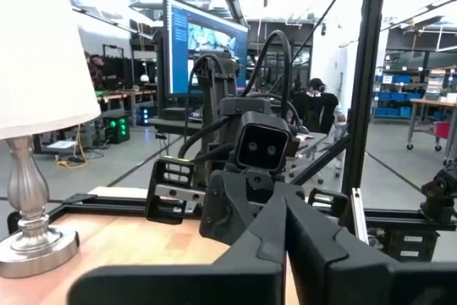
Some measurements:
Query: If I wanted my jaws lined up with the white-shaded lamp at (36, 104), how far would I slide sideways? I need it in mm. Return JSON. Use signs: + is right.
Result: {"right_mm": -328}
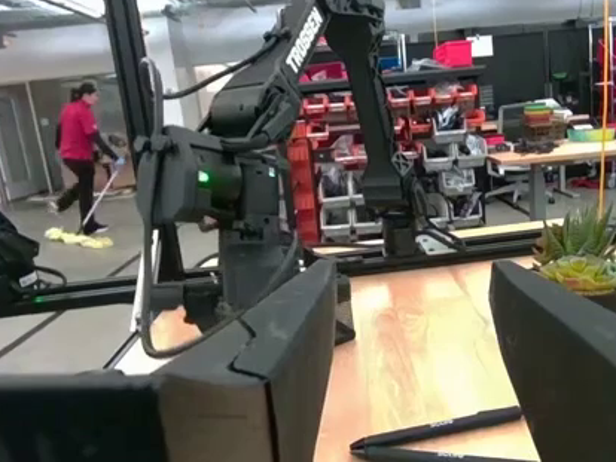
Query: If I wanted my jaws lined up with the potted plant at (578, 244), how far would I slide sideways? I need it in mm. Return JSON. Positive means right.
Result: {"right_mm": 210}
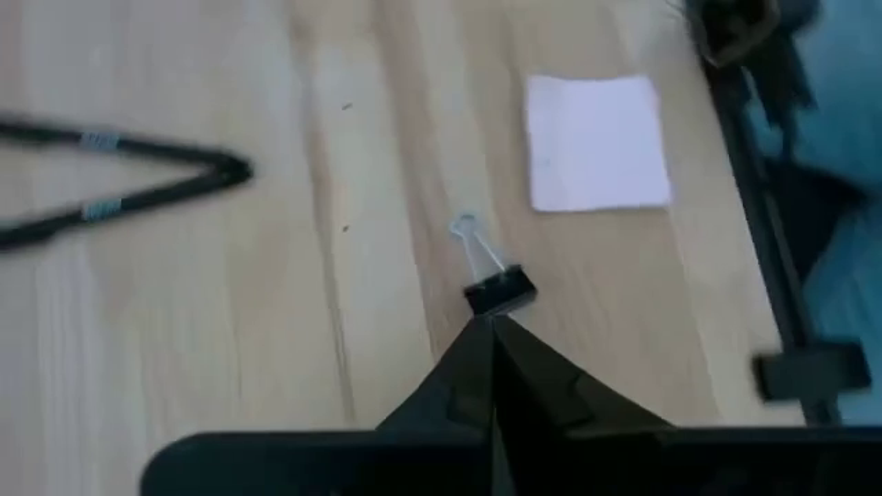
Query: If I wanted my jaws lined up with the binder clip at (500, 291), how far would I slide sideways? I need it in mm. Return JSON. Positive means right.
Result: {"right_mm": 18}
